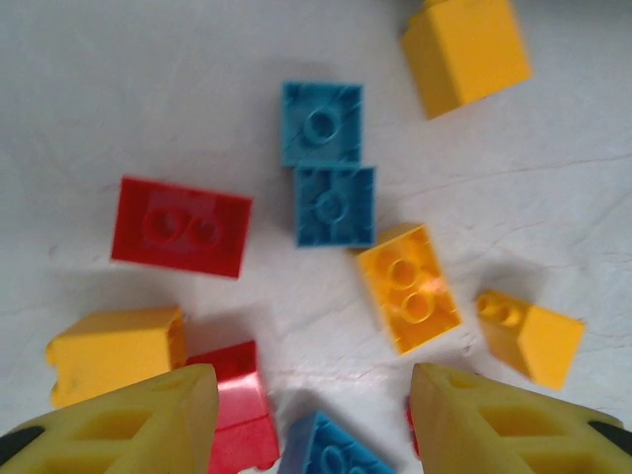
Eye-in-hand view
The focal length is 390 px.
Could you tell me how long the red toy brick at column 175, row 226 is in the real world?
approximately 4.7 cm

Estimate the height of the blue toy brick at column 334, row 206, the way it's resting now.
approximately 2.0 cm

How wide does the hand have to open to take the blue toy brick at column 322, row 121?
approximately 3.0 cm

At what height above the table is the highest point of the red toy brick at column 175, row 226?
approximately 2.5 cm

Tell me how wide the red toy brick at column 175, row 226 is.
approximately 3.0 cm

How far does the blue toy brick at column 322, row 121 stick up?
approximately 2.2 cm

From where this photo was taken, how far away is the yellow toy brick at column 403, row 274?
approximately 16.2 cm

